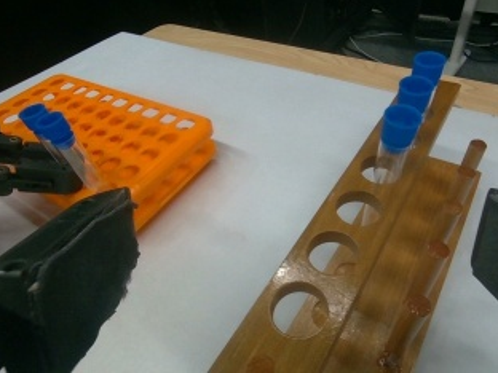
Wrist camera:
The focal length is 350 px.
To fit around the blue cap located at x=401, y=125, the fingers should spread 1.5 cm.
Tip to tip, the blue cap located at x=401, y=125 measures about 2.1 cm.
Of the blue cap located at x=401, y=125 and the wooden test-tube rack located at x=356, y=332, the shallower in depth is the blue cap.
